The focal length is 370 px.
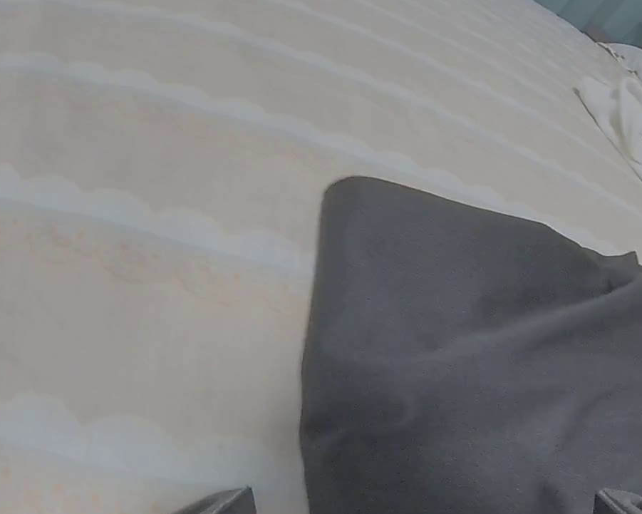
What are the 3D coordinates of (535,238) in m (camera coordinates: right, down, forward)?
(0.093, -0.011, 0.145)

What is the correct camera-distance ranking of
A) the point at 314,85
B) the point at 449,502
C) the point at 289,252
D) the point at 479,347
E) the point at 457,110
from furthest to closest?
the point at 457,110, the point at 314,85, the point at 289,252, the point at 479,347, the point at 449,502

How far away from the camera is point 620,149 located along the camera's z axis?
1.160 feet

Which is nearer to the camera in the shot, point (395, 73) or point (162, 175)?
point (162, 175)

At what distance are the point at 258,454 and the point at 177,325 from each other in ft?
0.154

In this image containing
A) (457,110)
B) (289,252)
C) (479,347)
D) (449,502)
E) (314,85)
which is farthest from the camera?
(457,110)

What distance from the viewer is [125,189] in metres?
0.140

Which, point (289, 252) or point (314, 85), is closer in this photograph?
point (289, 252)

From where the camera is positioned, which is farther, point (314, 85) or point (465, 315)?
point (314, 85)

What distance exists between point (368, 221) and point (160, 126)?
10.2 cm

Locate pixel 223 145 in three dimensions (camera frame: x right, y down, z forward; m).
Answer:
(-0.044, -0.049, 0.165)

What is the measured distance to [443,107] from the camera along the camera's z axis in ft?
0.803

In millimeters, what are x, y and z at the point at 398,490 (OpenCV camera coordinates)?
(19, 65, 89)

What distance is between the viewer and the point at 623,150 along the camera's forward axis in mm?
351

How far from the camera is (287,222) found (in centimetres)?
15.0

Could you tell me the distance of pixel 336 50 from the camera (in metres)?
0.245

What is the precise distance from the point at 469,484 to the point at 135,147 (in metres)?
0.177

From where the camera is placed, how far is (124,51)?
188 millimetres

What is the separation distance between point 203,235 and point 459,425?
0.361 feet

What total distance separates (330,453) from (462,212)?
109 mm

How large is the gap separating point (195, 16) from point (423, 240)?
21.3cm

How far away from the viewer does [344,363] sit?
0.354 ft

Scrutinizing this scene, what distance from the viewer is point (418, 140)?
0.210 metres
